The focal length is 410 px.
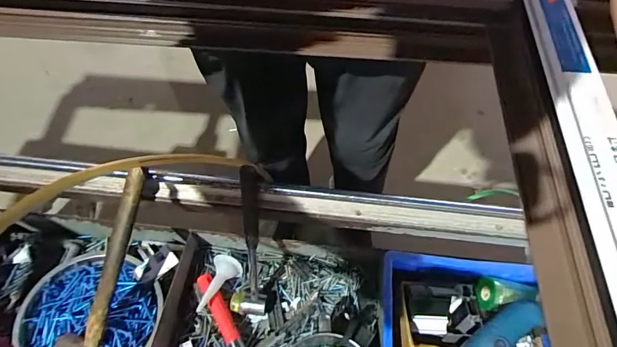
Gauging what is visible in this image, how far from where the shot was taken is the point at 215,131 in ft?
5.01

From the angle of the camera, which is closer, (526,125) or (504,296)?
(526,125)

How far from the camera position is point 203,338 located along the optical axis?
2.182 feet

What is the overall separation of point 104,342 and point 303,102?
54.9 centimetres

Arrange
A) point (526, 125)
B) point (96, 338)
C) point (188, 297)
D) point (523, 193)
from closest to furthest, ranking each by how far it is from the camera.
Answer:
point (523, 193) < point (526, 125) < point (96, 338) < point (188, 297)

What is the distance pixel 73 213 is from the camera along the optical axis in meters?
0.72

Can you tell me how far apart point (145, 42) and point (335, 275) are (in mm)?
466

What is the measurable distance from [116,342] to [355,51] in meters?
0.55

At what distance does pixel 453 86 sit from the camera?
58.19 inches

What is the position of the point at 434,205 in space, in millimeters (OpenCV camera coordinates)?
(186, 48, 587)

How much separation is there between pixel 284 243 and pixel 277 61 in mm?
304

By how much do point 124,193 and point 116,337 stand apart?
22.9cm

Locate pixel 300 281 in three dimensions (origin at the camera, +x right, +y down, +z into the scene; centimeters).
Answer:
(-1.3, 19.1, 71.0)

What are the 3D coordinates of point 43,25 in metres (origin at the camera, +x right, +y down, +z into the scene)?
(-0.331, -0.185, 0.540)

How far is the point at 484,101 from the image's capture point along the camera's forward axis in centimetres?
147.0

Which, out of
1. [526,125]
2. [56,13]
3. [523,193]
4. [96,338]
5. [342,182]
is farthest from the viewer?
[342,182]

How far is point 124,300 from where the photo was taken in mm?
653

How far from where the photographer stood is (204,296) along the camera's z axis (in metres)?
0.66

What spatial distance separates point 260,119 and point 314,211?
24.6 cm

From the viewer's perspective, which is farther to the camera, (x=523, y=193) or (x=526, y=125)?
(x=526, y=125)

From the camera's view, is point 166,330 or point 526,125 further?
point 166,330

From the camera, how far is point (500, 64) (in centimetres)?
40.7

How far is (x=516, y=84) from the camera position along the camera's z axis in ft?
1.27
